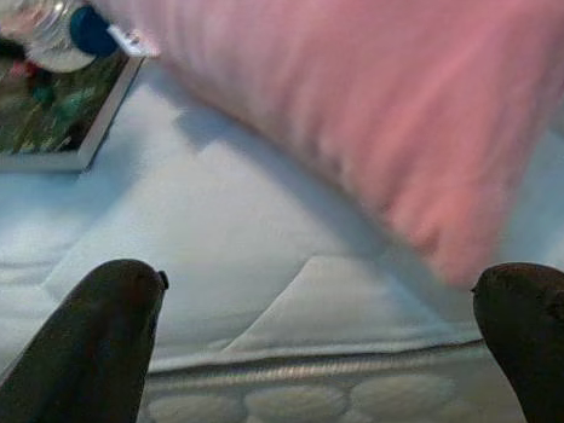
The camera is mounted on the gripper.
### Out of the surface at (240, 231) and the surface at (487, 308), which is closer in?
The surface at (487, 308).

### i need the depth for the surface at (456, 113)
Approx. 5.8 in.

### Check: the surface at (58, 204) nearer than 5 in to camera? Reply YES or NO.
NO.

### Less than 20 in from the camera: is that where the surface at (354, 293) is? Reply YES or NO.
YES.

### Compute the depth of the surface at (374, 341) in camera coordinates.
Approx. 10.2 in.

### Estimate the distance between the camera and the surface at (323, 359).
Approx. 10.8 in.

